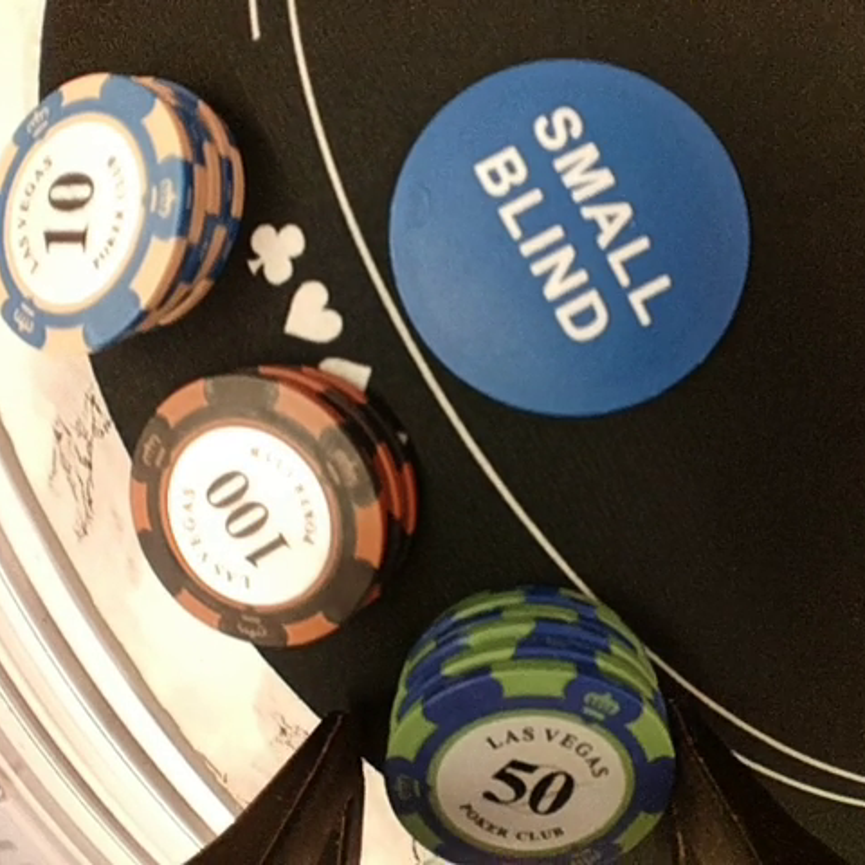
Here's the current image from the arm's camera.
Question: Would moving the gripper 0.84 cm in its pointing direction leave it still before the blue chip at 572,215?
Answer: Yes

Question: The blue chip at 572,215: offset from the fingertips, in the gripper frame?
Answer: Right 0.8 cm; up 7.8 cm; forward 2.0 cm

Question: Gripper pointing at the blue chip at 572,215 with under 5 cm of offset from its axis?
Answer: No

